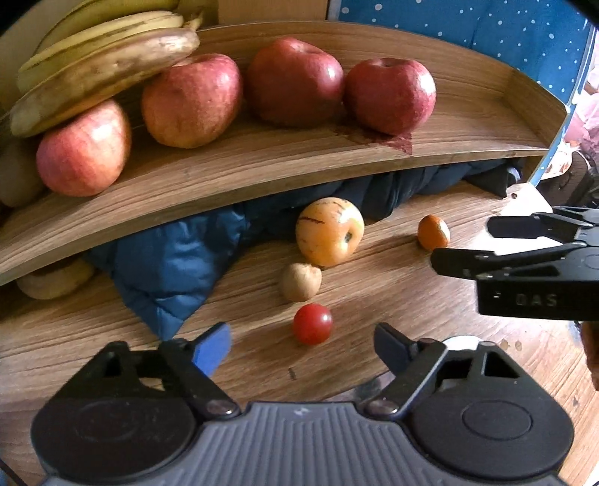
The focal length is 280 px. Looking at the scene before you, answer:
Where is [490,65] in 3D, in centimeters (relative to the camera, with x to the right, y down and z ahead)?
(23.9, -24.4, 22.6)

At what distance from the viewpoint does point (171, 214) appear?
0.459 feet

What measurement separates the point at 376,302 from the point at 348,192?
0.081 metres

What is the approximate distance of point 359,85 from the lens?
0.505 ft

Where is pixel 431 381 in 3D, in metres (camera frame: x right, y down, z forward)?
(0.038, 0.037, 0.068)

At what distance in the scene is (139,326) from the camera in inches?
6.29

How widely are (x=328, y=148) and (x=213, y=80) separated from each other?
0.084 m

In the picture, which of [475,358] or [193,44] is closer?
[475,358]

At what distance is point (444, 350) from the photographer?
0.083m

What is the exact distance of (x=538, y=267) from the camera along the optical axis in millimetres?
92

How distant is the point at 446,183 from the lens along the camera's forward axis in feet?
0.789

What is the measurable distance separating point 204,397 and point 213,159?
0.447 ft

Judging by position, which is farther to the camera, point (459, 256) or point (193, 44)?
point (459, 256)

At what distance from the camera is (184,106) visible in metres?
0.124

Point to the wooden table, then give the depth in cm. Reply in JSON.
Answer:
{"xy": [411, 299], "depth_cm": 18.7}

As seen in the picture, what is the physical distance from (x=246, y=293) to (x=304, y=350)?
0.177ft

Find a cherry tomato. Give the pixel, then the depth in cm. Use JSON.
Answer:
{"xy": [312, 323], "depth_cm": 15.5}

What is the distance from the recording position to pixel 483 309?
11.5cm

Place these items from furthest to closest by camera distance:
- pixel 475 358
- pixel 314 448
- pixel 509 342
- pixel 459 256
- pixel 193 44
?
1. pixel 509 342
2. pixel 459 256
3. pixel 193 44
4. pixel 475 358
5. pixel 314 448
